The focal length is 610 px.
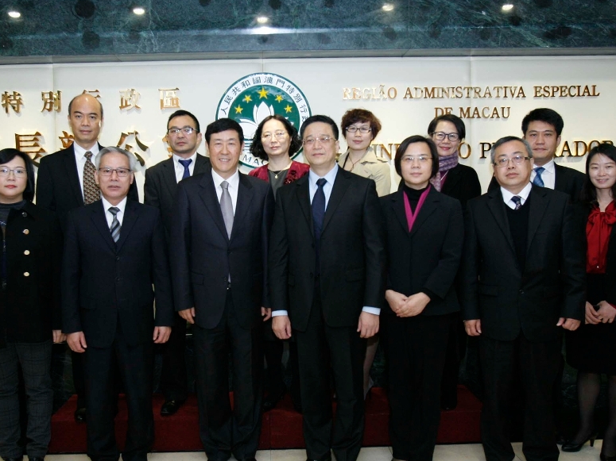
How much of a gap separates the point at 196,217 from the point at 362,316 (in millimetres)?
945

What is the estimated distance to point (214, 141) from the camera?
3.03m

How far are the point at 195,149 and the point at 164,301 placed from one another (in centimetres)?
96

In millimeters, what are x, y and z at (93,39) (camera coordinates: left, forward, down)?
(1460, 4116, -1301)

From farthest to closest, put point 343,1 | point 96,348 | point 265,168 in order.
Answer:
1. point 343,1
2. point 265,168
3. point 96,348

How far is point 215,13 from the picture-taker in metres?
4.15

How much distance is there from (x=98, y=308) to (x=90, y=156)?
0.98 meters

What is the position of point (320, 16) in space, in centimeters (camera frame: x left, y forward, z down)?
(-8, 420, -147)

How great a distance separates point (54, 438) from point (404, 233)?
2.30 m

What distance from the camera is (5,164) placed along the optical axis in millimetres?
2916

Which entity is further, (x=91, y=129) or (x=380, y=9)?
(x=380, y=9)

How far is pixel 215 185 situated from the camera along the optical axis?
306 cm

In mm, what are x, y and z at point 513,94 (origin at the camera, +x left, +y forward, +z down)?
(-1477, 4483, -981)

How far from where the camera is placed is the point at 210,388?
10.2ft

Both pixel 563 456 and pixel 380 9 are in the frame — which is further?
pixel 380 9

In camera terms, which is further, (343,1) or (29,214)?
(343,1)

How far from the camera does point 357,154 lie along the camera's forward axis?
364 cm

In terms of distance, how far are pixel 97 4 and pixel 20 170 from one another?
67.2 inches

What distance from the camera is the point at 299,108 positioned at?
438cm

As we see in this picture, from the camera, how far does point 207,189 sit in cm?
303

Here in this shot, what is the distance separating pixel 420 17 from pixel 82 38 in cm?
232

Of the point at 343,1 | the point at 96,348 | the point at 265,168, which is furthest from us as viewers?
the point at 343,1

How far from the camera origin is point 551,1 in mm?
4306
